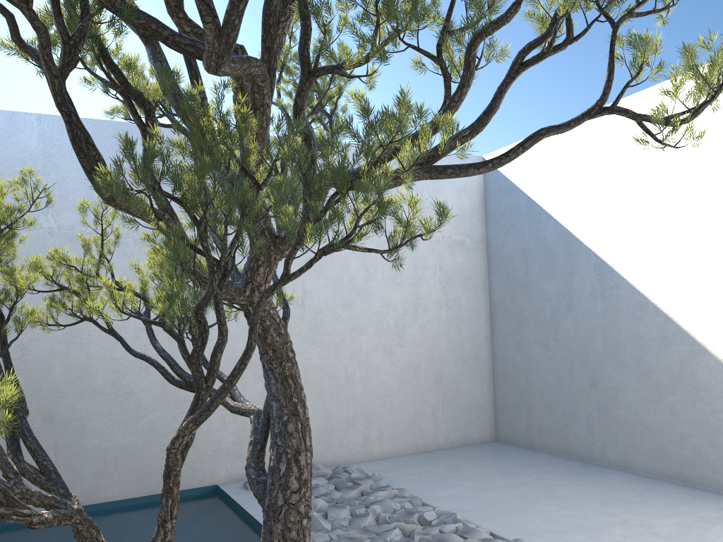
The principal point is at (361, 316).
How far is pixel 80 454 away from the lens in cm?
440

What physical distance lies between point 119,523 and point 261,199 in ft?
11.0

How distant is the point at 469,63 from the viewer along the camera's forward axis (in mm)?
1318

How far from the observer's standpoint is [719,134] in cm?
394

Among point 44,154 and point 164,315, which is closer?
point 164,315

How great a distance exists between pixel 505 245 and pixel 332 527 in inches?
127

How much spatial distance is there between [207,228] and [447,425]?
15.6ft

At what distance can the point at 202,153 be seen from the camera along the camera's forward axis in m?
1.45

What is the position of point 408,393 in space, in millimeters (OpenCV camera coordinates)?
(421, 693, 5606)

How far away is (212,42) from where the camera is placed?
3.91ft

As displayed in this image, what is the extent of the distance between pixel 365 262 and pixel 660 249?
233 cm

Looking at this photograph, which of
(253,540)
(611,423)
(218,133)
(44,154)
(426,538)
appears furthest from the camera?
(611,423)

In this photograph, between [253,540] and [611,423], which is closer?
[253,540]

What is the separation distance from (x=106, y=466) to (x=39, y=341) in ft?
3.27

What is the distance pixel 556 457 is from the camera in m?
5.20

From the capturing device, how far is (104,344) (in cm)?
449

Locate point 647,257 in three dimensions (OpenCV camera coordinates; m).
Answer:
(2.03, -0.41, 4.44)

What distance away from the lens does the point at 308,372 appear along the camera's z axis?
204 inches

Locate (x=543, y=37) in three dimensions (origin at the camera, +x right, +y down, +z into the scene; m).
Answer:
(0.44, -0.67, 1.50)

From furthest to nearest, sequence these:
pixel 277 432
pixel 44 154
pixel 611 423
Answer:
pixel 611 423 → pixel 44 154 → pixel 277 432

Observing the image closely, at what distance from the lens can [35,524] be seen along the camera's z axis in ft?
4.83

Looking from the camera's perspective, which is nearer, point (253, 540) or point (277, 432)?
point (277, 432)

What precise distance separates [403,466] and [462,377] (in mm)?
1152
